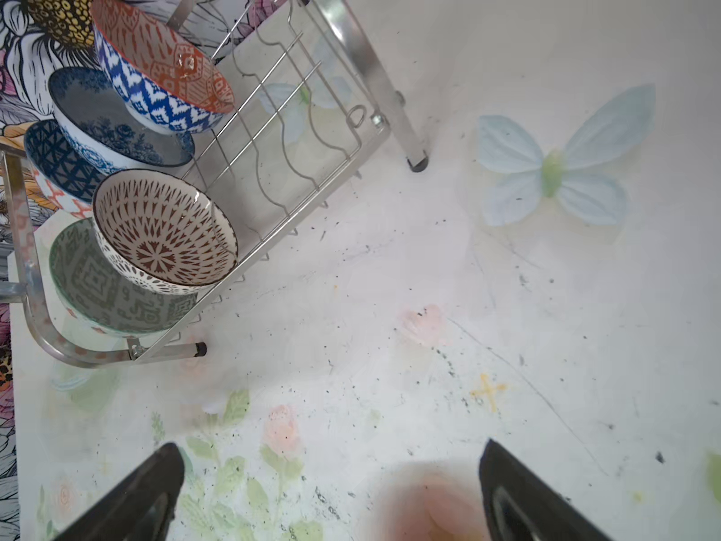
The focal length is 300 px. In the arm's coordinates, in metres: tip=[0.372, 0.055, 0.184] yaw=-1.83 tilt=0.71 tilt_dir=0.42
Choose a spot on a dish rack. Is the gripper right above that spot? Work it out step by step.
Dish rack: pixel (360, 61)
Where the gripper would land: (428, 365)
Error right in the picture ≈ -0.007 m
Error up in the picture ≈ 0.162 m
Picture right, in the arm's axes = (cos(yaw), sin(yaw)) = (cos(-1.83), sin(-1.83)) = (-0.256, -0.967)
Picture up, in the arm's axes = (-sin(yaw), cos(yaw)) = (0.967, -0.256)
Move = error right · picture right + error up · picture up = -0.007 · (-0.256, -0.967) + 0.162 · (0.967, -0.256) = (0.158, -0.035) m
Goal = tip + move = (0.372, 0.055) + (0.158, -0.035) = (0.530, 0.020) m
Distance to move = √(0.158² + (-0.035)²) = 0.162 m
Lined up (within 0.02 m)? 0.162 ≥ 0.02, so no
